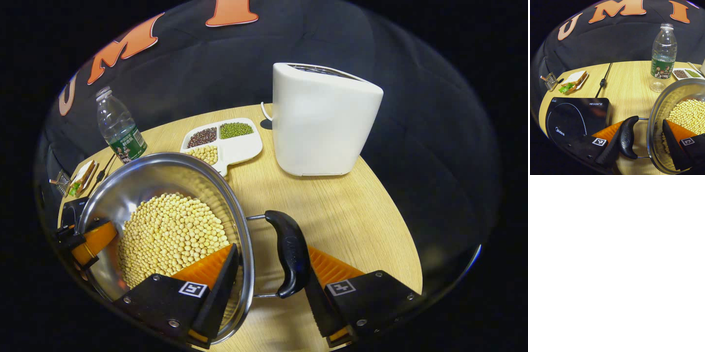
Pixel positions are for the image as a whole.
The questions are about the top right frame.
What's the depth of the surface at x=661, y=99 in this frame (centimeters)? ~11.2 cm.
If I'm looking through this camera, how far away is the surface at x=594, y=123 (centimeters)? ~13.8 cm.
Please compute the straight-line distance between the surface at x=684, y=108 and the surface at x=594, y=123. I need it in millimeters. ~212 mm.
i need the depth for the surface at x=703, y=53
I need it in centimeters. ~21.0 cm.
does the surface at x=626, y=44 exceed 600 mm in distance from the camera No.
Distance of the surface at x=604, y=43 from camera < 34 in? Yes.
